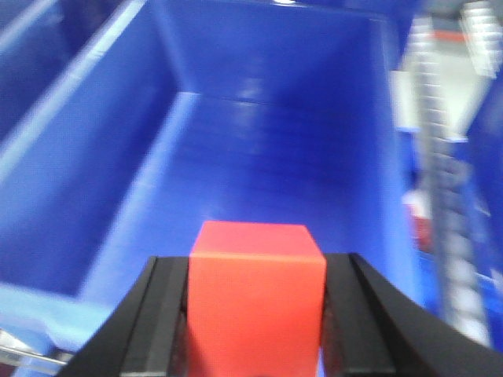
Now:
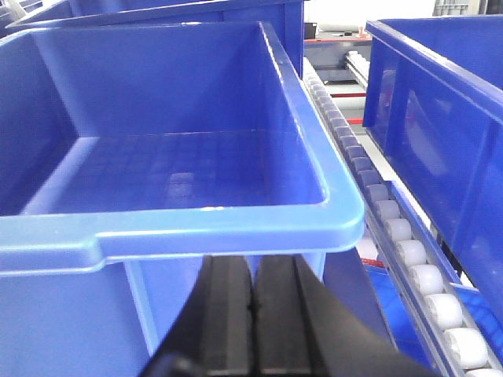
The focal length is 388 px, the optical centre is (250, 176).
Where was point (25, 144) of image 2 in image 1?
[140, 111]
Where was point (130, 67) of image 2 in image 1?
[237, 39]
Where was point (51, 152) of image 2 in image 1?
[159, 111]
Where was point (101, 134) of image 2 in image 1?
[203, 92]
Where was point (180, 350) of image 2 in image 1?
on the gripper
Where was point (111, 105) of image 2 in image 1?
[215, 70]
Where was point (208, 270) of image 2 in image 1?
on the gripper
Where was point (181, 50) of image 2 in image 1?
[291, 30]
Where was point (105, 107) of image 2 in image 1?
[209, 70]
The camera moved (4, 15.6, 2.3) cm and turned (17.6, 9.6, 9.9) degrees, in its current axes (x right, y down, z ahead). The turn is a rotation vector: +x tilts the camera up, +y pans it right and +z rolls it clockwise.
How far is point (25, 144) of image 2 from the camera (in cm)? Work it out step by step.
In image 1: (140, 111)
Lens distortion: small
Without the rotation = (140, 111) rotated by (-17.6, -9.6, -9.9) degrees = (65, 258)
Shift in y = 258 − 144 = 114 px
Pixels from centre = 258 − 176 = 82 px
Depth = (focal length × move down − pixels from centre × move ahead) ÷ shift = (388 × 15.6 − 82 × 2.3) ÷ 114 = (6052.8 − 188.6) ÷ 114 = 5864.2 ÷ 114 = 51.4 cm
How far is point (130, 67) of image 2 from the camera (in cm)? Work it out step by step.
In image 1: (237, 39)
Lens distortion: small
Without the rotation = (237, 39) rotated by (-17.6, -9.6, -9.9) degrees = (161, 171)
Shift in y = 171 − 67 = 104 px
Pixels from centre = 171 − 176 = -5 px
Depth = (focal length × move down − pixels from centre × move ahead) ÷ shift = (388 × 15.6 − (-5) × 2.3) ÷ 104 = (6052.8 − (-11.5)) ÷ 104 = 6064.3 ÷ 104 = 58.3 cm
